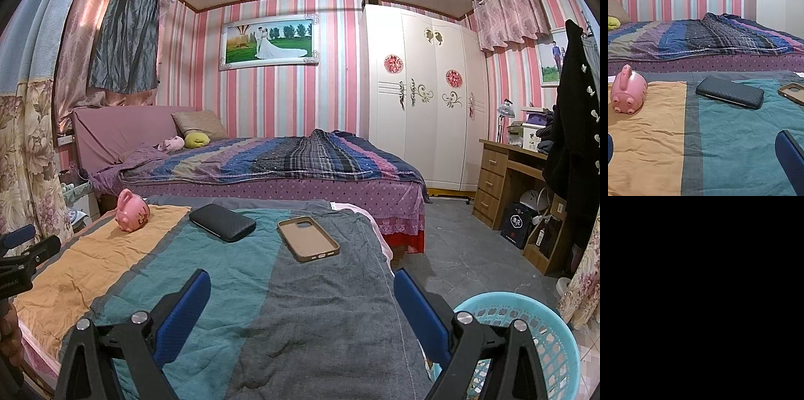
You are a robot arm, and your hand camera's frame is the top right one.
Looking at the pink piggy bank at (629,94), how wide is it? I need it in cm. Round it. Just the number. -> 7
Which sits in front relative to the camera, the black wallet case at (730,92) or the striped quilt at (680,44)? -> black wallet case
